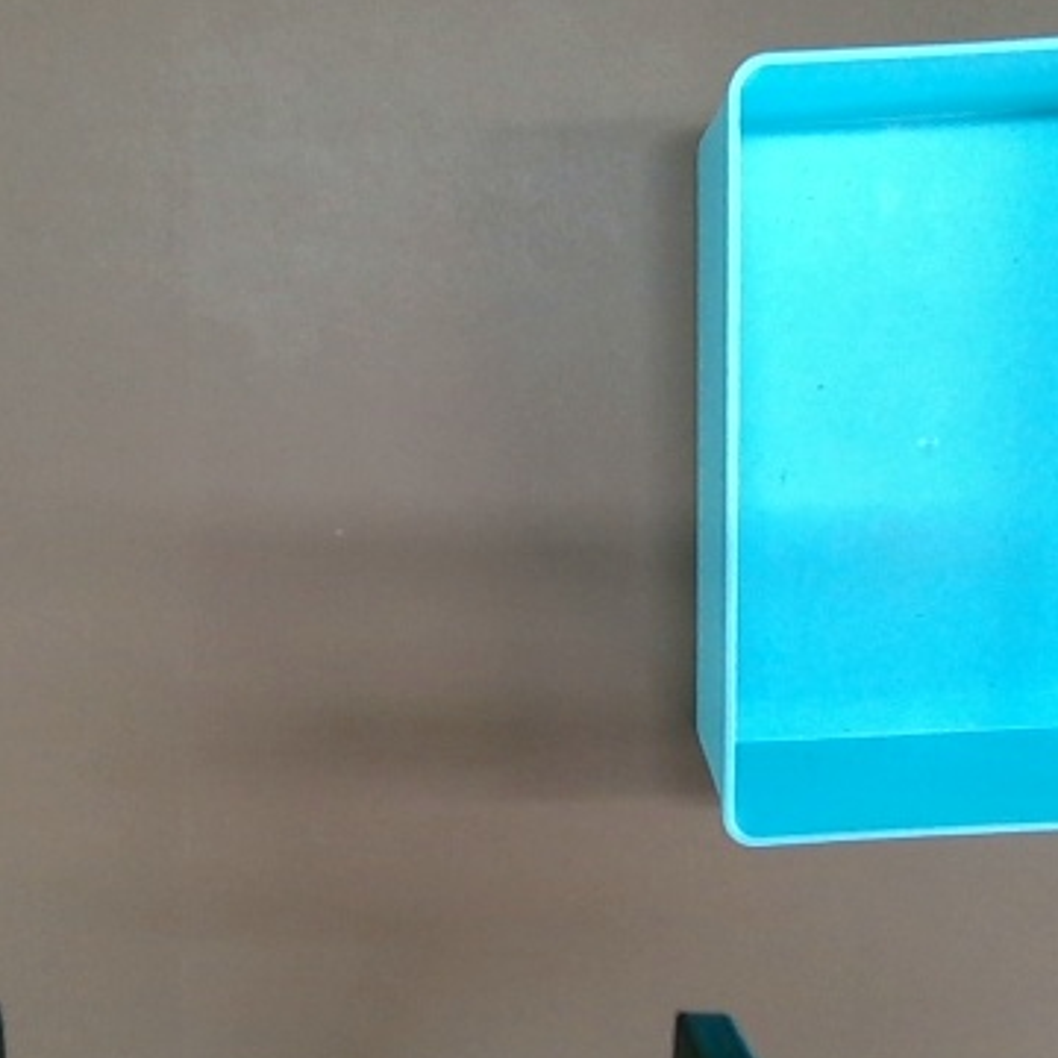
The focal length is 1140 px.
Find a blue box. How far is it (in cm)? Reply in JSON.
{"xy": [944, 418], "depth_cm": 54.9}
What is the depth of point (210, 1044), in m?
0.642
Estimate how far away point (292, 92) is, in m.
0.519
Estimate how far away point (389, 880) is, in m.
0.615
